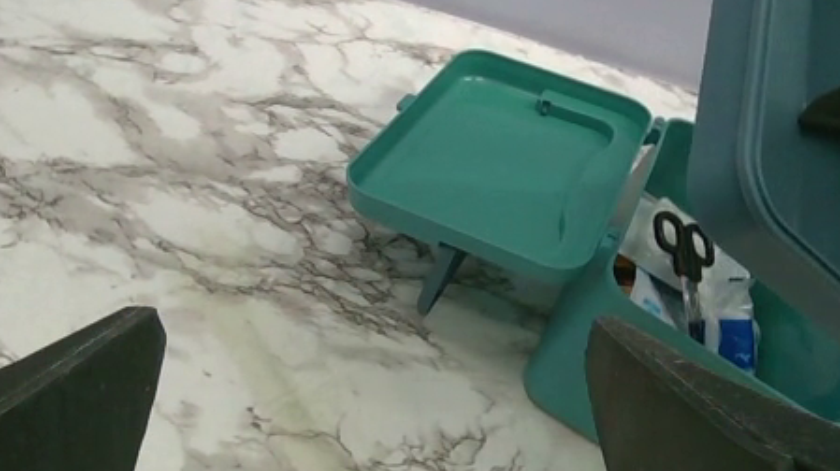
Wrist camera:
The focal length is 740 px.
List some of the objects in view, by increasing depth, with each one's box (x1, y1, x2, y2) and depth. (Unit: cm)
blue white package: [630, 267, 675, 327]; 50.0 cm
black scissors: [653, 211, 715, 344]; 52.6 cm

